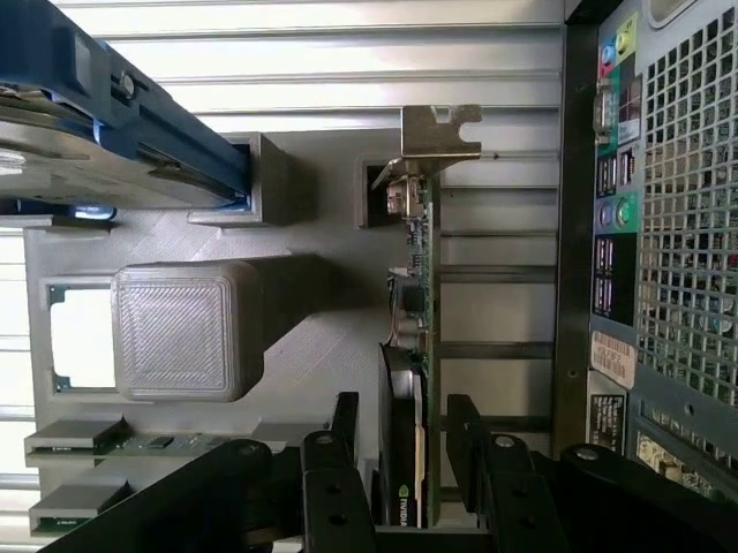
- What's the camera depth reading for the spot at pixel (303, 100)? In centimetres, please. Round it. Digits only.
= 24
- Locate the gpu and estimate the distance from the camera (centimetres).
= (422, 277), 17 cm
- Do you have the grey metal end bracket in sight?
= Yes
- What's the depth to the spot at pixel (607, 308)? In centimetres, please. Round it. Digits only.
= 19
